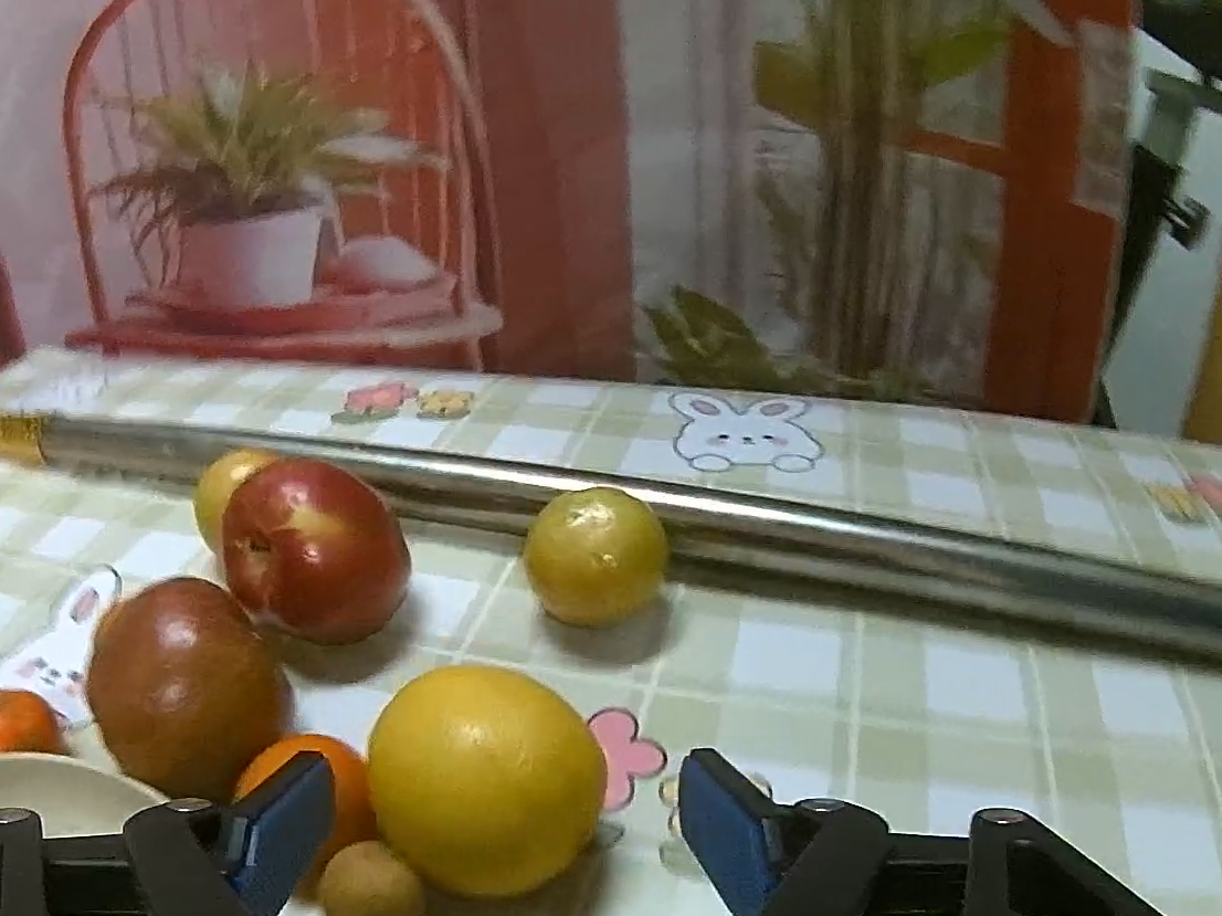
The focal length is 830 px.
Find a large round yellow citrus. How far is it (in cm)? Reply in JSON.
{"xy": [485, 768], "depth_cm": 19.2}
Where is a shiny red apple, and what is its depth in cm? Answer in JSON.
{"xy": [313, 549], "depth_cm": 27.0}
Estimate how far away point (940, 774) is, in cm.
22.8
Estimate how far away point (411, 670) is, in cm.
28.8
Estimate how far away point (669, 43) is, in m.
0.506
